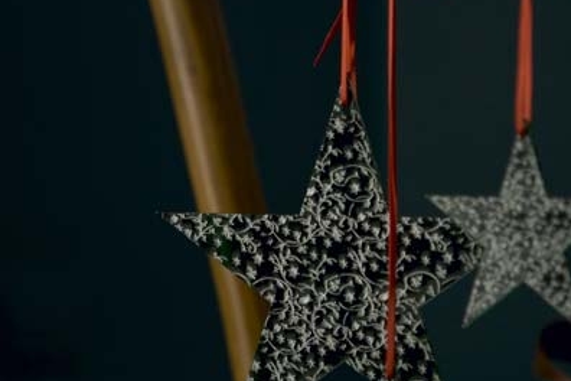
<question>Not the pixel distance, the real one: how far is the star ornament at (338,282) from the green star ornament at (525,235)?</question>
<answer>About 13.7 cm</answer>
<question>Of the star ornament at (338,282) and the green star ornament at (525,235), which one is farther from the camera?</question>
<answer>The green star ornament</answer>
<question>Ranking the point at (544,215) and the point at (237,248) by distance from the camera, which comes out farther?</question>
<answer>The point at (544,215)</answer>
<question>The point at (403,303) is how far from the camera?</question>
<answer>About 56.5 cm</answer>
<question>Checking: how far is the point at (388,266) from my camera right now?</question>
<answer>About 56.3 cm</answer>
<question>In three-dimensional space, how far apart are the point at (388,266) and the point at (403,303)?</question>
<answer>About 1.3 cm</answer>
